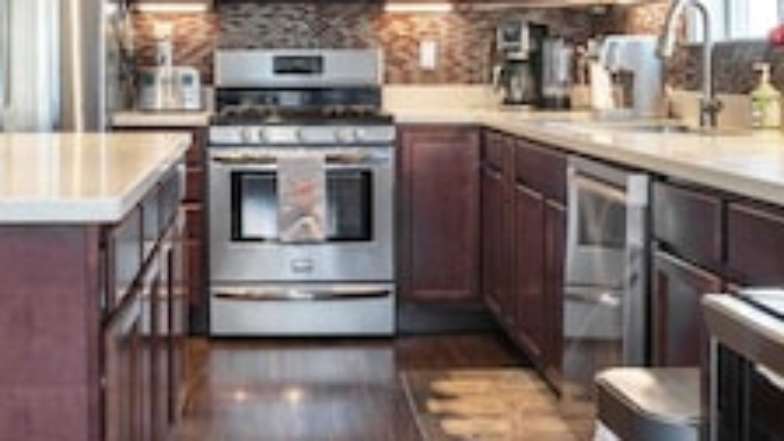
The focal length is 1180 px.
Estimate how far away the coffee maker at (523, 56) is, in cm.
498.8
